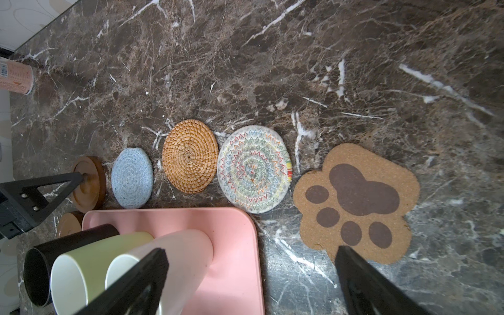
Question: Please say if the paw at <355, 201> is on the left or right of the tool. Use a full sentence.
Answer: From the hand's current position, the paw at <355, 201> is to the right.

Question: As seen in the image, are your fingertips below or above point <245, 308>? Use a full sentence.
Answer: In the image, the fingertips are above point <245, 308>.

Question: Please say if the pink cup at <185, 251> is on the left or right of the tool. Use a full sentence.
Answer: From the hand's current position, the pink cup at <185, 251> is to the left.

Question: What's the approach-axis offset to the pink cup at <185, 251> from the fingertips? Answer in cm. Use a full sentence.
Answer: The remaining forward travel before the fingers are even with the pink cup at <185, 251> is 7.8 cm.

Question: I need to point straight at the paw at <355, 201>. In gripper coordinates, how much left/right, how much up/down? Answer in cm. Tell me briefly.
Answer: Shift 11.1 cm right and 3.8 cm down.

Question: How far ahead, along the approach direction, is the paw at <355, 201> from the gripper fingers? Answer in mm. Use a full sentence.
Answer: Along the tool axis, the paw at <355, 201> sits beyond the tool tip by 89 mm.

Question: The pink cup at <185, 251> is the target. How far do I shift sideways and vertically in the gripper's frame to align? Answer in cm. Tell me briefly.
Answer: You'd move 8.0 cm left and 10.0 cm down.

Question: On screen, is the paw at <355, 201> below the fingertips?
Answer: No.

